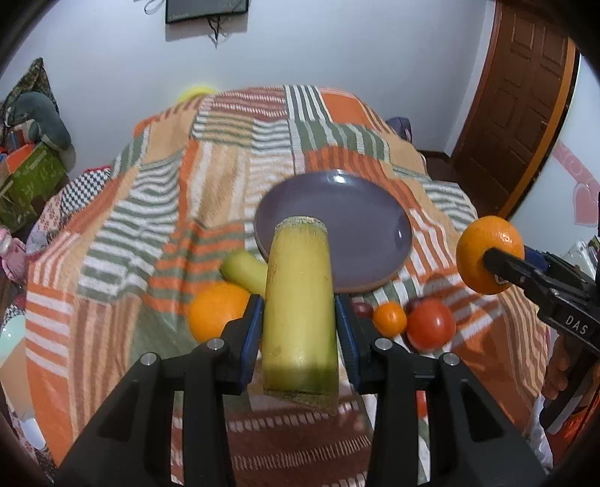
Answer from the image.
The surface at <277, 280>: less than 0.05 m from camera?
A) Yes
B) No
B)
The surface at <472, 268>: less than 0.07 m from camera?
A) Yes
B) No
B)
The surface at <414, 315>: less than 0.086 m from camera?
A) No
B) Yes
A)
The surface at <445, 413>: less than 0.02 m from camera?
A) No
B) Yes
A)
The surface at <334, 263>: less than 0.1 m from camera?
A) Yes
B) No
B)
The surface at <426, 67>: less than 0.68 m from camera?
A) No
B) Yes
A)
